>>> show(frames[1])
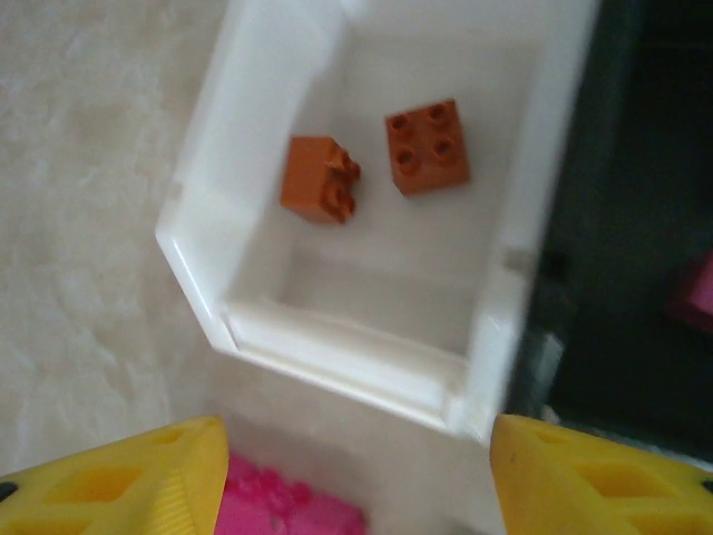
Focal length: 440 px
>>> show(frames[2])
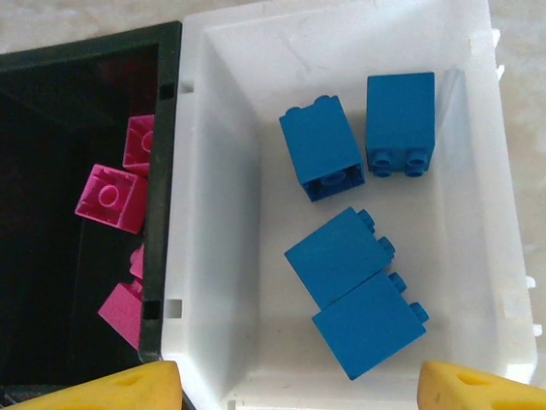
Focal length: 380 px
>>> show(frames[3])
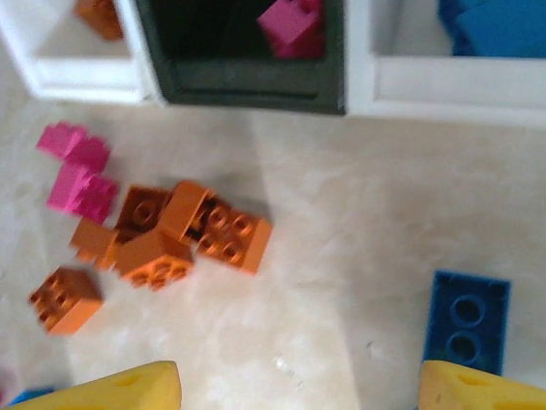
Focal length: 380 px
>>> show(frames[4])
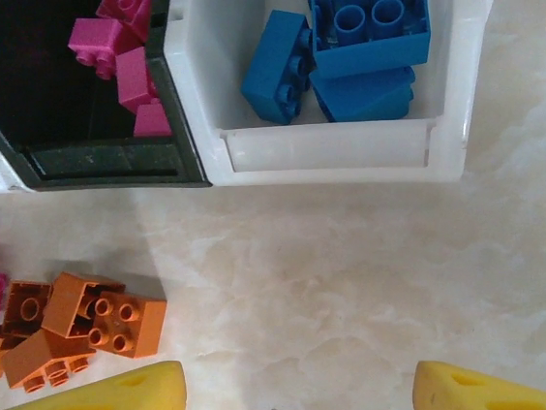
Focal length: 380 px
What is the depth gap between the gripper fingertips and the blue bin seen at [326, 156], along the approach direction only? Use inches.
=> Roughly 4.0 in
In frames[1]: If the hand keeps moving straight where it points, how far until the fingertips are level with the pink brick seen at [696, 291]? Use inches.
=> Roughly 2.0 in
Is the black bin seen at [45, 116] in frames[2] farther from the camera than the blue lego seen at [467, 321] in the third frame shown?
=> Yes
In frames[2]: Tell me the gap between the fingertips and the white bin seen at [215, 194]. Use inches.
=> Roughly 3.7 in
